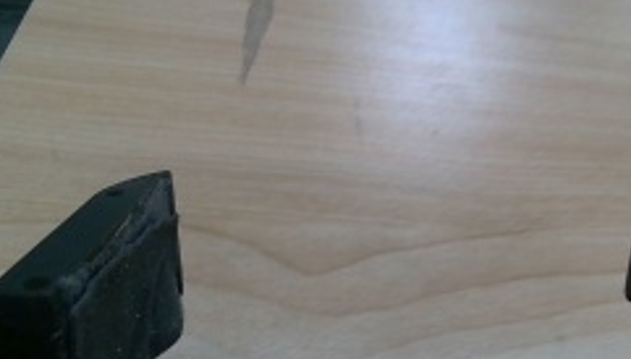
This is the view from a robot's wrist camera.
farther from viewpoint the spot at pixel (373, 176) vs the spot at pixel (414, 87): spot at pixel (414, 87)
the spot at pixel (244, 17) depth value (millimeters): 197
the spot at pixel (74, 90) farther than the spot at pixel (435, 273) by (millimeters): 31
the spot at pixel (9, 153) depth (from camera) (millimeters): 151
